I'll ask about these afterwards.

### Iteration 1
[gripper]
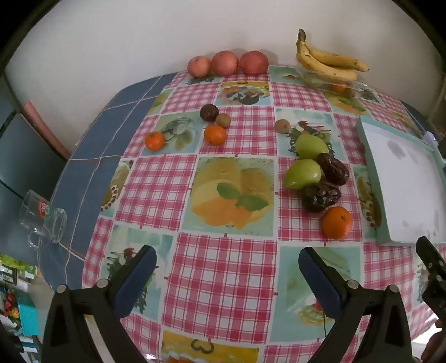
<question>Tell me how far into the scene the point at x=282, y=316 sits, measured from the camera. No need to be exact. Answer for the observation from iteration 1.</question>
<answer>15 centimetres.</answer>

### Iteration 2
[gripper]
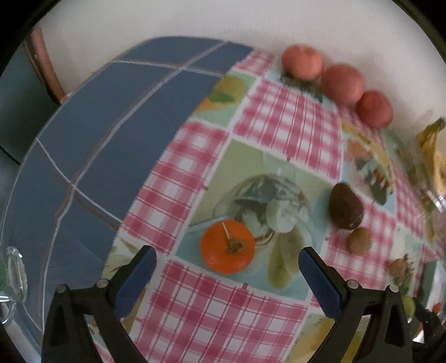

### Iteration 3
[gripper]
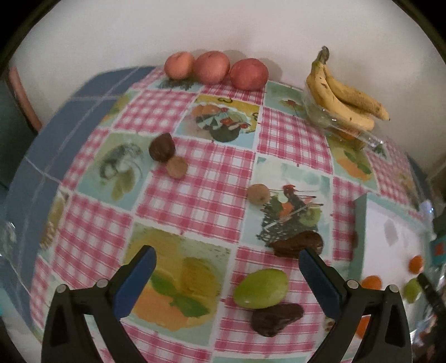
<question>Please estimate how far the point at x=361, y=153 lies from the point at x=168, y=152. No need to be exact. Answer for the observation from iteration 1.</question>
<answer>34 centimetres.</answer>
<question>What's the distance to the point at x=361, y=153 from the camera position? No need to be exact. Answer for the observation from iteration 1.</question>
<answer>22 centimetres.</answer>
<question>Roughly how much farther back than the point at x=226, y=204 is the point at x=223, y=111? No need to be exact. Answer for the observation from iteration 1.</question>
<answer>8 centimetres.</answer>
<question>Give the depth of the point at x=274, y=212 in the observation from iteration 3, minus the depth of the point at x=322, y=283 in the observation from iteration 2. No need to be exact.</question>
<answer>12 centimetres.</answer>
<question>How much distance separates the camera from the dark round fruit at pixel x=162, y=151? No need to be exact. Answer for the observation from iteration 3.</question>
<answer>19 centimetres.</answer>
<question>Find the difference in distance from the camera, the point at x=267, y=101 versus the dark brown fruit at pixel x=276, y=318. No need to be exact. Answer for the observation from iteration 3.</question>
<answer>17 centimetres.</answer>
